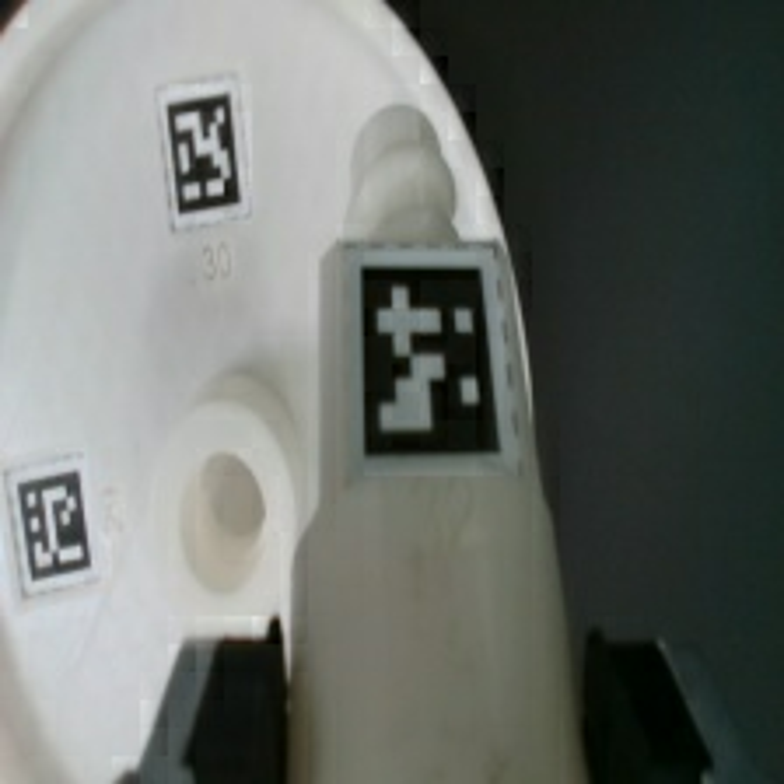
| the square tag at pixel [204, 152] span across | 25 mm |
| the square tag at pixel [204, 152] depth value | 182 mm |
